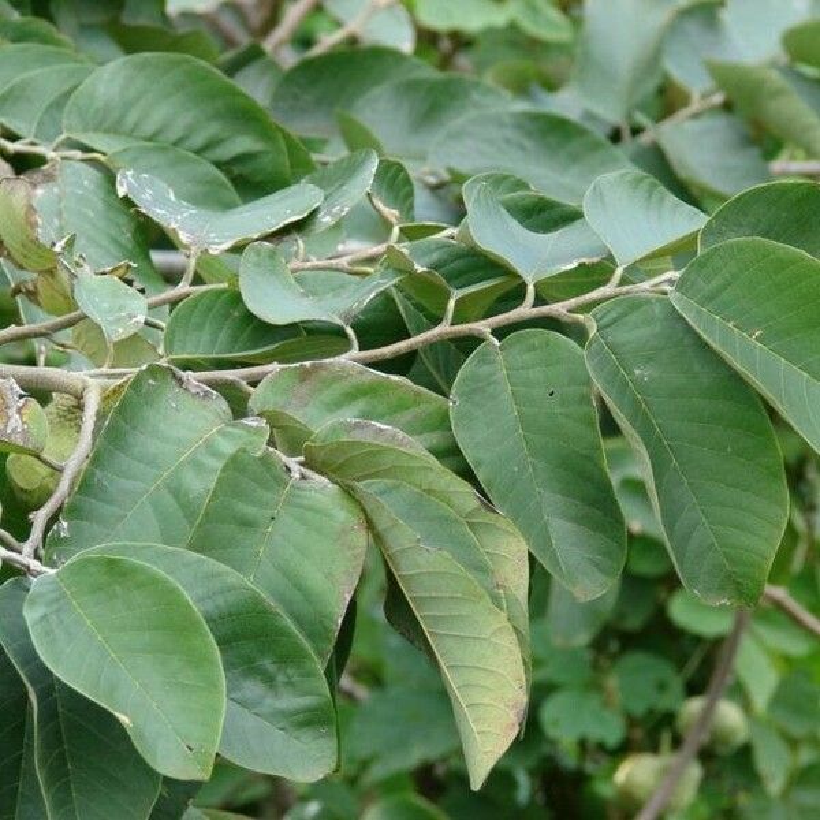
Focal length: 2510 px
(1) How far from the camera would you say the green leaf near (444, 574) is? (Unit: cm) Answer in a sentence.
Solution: The distance from the camera to the green leaf near (444, 574) is 73.5 centimetres.
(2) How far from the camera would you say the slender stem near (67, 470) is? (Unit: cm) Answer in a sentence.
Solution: The distance from the camera to the slender stem near (67, 470) is 74.0 centimetres.
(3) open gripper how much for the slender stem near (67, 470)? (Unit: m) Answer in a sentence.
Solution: The real width of the slender stem near (67, 470) is roughly 0.004 metres.
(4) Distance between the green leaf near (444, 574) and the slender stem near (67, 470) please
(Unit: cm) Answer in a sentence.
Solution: The segment joining the green leaf near (444, 574) and the slender stem near (67, 470) has a length of 11.5 centimetres.
